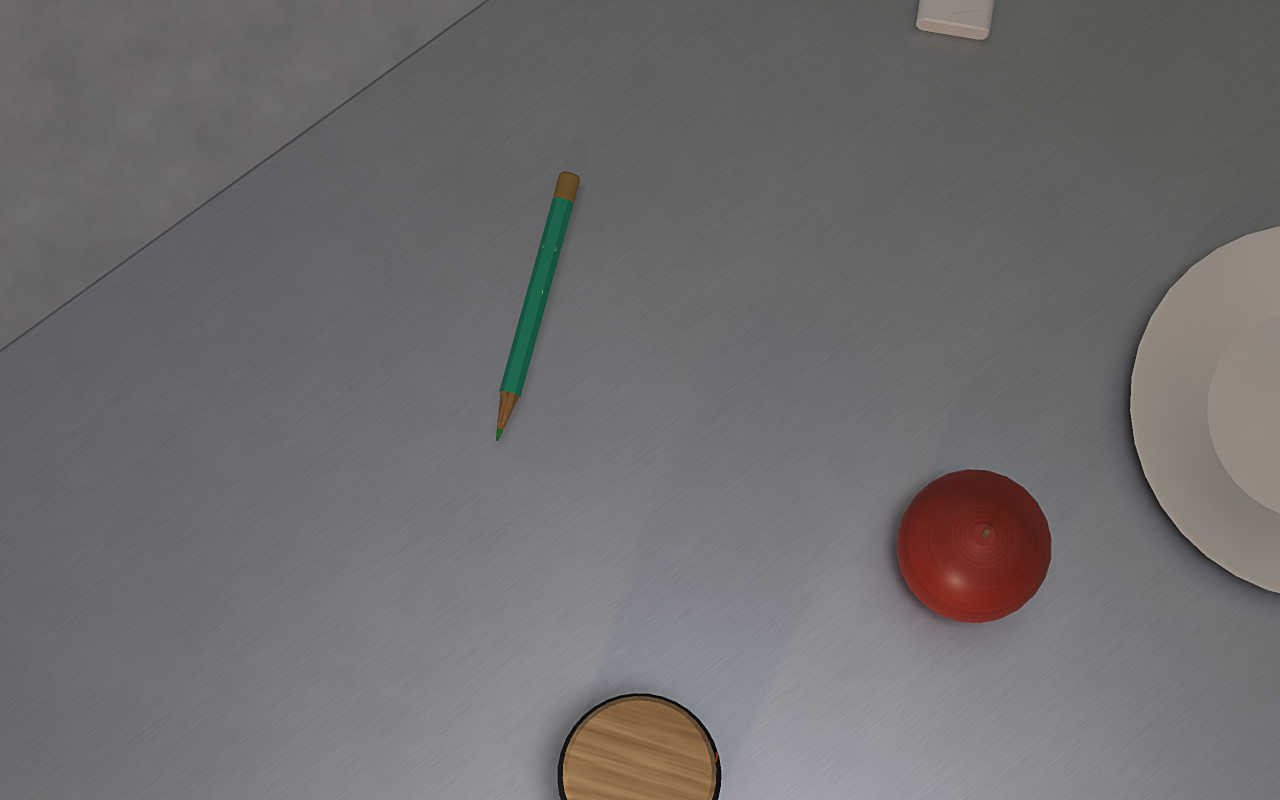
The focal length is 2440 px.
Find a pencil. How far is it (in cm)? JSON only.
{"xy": [536, 296], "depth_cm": 118.8}
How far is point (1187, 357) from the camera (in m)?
1.183
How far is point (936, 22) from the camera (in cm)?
121.3
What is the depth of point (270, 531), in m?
1.174
